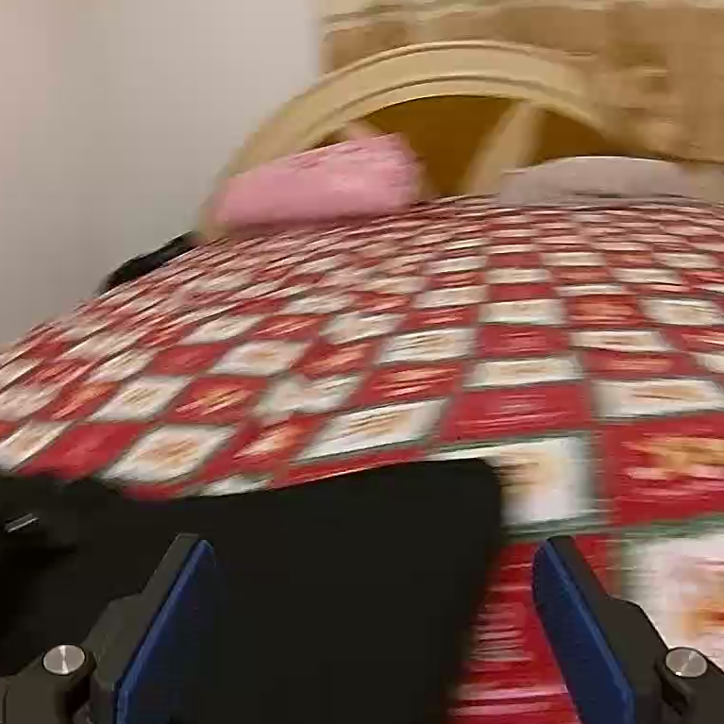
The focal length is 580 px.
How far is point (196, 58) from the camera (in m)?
1.896
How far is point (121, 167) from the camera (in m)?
2.135
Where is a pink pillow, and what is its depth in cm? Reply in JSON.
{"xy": [356, 176], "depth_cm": 156.5}
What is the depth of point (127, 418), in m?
0.501
